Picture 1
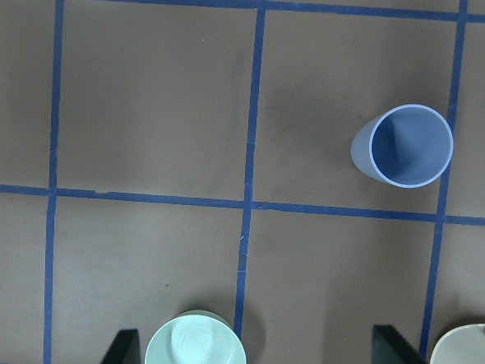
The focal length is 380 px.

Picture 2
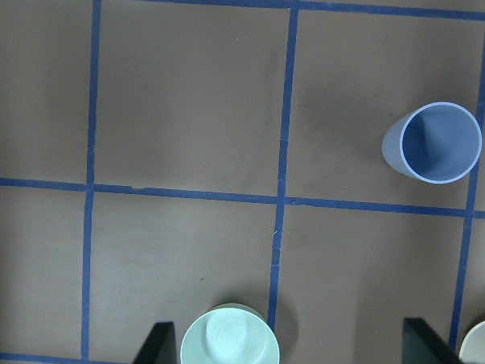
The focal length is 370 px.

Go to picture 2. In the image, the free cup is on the right.
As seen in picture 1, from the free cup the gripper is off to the left.
